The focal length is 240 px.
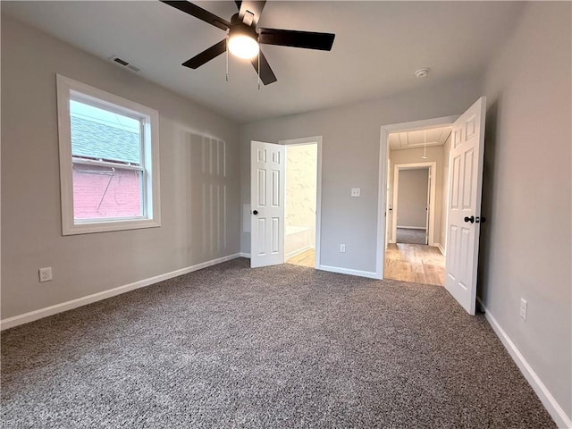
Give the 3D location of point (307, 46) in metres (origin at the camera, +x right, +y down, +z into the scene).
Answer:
(0.15, -1.15, 1.68)

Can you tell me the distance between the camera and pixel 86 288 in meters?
2.44

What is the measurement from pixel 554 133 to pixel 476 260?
4.11ft

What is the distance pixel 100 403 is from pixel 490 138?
11.5 ft

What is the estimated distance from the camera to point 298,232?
505 centimetres

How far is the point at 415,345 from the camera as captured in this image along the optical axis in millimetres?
1784

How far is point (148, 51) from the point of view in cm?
230

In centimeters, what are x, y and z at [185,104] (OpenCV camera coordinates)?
(-139, -152, 337)

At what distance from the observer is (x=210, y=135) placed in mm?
3785

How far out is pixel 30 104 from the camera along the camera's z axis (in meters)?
2.03

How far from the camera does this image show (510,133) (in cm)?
189

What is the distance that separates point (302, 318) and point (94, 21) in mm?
2981

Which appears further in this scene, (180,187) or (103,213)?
(180,187)

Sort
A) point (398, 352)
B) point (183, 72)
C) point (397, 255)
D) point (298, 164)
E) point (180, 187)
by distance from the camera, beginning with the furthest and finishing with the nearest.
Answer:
point (298, 164), point (397, 255), point (180, 187), point (183, 72), point (398, 352)

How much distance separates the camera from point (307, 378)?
1.44 metres

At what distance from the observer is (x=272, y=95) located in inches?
127

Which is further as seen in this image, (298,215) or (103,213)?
(298,215)

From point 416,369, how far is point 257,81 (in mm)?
3070

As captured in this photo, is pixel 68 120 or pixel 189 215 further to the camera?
pixel 189 215

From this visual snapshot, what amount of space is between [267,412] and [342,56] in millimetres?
2795

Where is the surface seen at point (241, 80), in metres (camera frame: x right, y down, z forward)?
(-0.52, -1.56, 2.86)

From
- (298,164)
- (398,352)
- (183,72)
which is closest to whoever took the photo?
(398,352)

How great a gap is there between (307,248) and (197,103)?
3.45 metres
